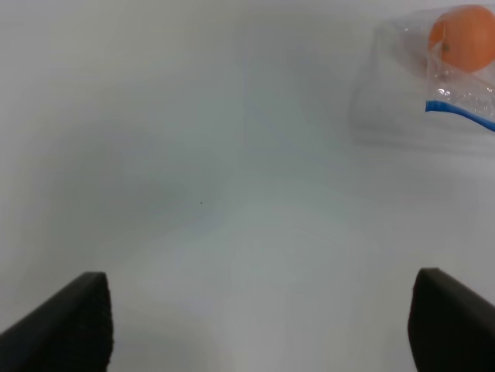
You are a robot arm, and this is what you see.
Query: How far in the gripper's pointing direction does the orange seen at column 465, row 30 lie beyond the fingertips? Give it in inches.
Result: 14.1 in.
Query: To center the gripper on the orange seen at column 465, row 30, go left or right?
Result: Right.
Query: Hand frame: the orange seen at column 465, row 30's up/down offset from the tool axis? Give it in inches.
Result: Up by 1.5 in.
